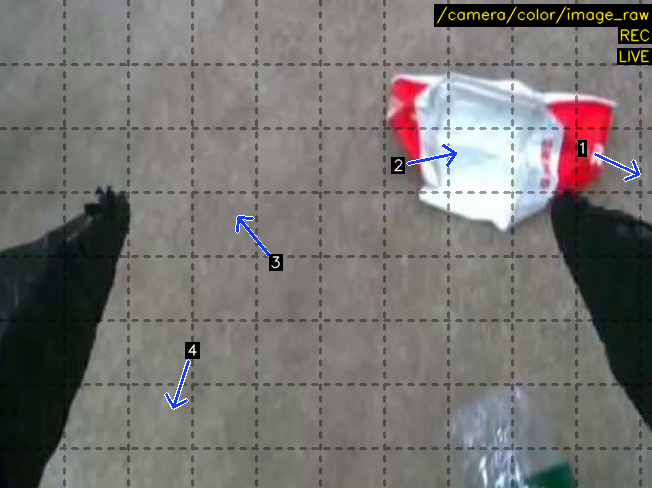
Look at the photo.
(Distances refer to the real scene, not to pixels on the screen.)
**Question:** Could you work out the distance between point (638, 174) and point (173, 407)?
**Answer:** 14.0 inches.

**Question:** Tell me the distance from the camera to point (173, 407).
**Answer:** 14.8 inches.

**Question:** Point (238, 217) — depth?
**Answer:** 16.9 inches.

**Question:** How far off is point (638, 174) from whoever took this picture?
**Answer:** 14.8 inches.

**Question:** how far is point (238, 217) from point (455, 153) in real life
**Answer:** 7.0 inches.

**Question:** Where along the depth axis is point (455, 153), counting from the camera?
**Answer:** 14.8 inches.

